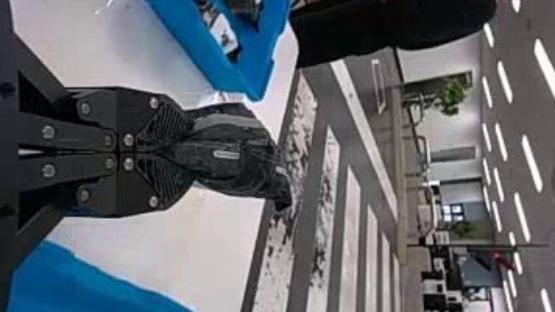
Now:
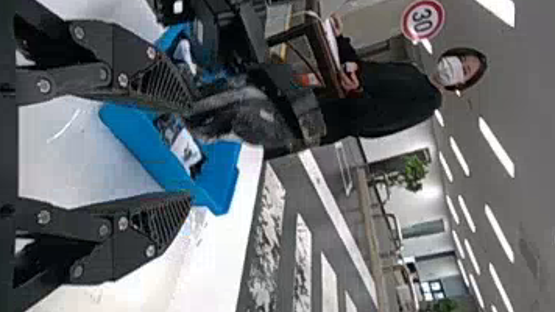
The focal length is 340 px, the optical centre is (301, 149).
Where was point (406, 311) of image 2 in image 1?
[424, 228]
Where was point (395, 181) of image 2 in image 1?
[431, 104]
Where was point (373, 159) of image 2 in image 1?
[410, 80]
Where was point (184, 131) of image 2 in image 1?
[222, 16]
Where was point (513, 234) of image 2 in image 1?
[547, 166]
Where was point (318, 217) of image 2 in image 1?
[348, 132]
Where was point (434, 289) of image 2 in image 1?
[454, 211]
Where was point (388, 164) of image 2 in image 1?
[426, 86]
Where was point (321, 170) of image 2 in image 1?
[355, 86]
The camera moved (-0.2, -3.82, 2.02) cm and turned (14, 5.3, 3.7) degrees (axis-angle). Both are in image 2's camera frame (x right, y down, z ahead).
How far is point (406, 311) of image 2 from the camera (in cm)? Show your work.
Match in image 1: (424, 228)
Lens distortion: small
With the camera's turn undone = (424, 228) rotated by (-14, -5.3, -3.7) degrees = (406, 311)
Shift in x = 406 - 406 = 0 px, too small to triangulate
Depth ~ 764.9 cm
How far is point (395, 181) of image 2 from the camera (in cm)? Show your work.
Match in image 1: (431, 104)
Lens distortion: small
With the camera's turn undone = (431, 104) rotated by (-14, -5.3, -3.7) degrees = (395, 181)
Shift in x = 395 - 395 = 0 px, too small to triangulate
Depth ~ 873.3 cm
